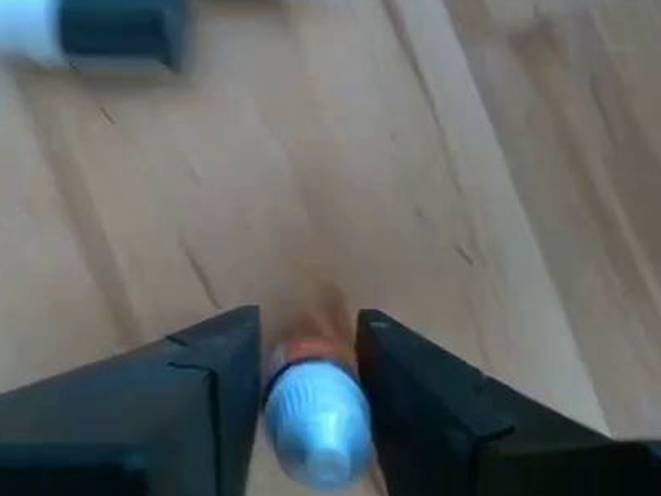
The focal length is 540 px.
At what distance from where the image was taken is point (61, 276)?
4.27 inches

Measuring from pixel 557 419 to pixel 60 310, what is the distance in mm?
94

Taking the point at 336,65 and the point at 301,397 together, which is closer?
the point at 301,397

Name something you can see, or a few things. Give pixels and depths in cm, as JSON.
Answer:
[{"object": "cap", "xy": [316, 420], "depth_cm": 8.0}]

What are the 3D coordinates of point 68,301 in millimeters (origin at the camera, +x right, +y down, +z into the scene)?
(-56, 12, 109)

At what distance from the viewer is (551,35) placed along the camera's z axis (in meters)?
0.117

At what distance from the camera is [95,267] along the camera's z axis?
0.358ft

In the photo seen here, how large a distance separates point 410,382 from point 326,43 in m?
0.072

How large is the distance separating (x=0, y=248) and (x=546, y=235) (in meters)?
0.116

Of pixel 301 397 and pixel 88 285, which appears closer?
pixel 301 397

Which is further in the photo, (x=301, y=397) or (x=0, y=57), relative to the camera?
(x=0, y=57)

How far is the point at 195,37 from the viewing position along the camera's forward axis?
110 mm

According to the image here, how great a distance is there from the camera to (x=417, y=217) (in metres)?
0.116

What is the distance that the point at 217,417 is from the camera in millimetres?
66

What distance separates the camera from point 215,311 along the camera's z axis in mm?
112

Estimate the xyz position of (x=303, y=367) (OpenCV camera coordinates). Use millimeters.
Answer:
(-5, 20, 91)

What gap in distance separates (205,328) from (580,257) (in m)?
0.079

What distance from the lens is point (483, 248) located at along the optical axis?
0.117m
